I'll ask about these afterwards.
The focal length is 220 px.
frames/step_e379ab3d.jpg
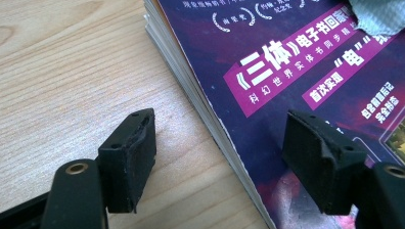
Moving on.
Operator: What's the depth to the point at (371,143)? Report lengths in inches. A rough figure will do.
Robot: 4in
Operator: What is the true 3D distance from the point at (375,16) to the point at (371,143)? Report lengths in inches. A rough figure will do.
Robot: 4in
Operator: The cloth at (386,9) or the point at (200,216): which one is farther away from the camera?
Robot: the cloth at (386,9)
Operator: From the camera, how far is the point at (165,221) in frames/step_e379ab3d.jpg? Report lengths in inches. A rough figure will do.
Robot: 4in
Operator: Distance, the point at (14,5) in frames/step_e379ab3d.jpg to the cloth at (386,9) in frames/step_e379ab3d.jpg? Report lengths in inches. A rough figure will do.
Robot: 9in
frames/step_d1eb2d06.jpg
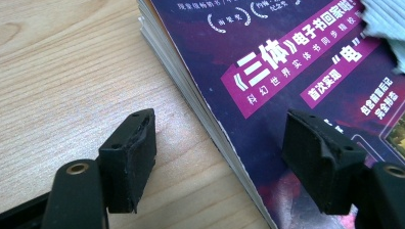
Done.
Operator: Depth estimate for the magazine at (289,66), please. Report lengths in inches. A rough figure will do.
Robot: 4in
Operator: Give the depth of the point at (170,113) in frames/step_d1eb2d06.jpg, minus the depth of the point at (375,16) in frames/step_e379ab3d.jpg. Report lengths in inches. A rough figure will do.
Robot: -1in
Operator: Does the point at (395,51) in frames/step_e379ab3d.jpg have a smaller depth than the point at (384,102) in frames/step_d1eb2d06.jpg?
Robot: no
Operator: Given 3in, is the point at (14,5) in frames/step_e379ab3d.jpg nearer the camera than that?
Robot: no
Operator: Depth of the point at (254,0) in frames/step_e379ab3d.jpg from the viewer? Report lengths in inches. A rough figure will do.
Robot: 5in
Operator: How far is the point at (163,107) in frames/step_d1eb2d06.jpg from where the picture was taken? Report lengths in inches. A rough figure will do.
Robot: 5in
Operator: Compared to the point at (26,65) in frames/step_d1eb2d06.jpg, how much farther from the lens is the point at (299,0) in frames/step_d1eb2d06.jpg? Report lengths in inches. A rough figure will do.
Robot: 1in
